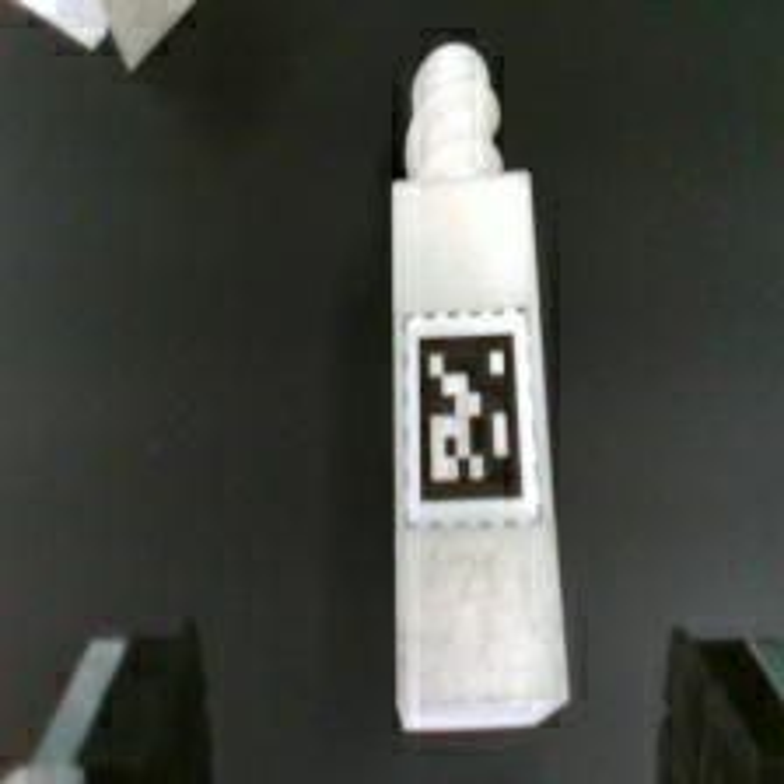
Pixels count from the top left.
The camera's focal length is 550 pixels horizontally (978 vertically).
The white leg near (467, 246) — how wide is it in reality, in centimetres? 2.9 cm
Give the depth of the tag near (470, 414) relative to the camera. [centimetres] 10.5 cm
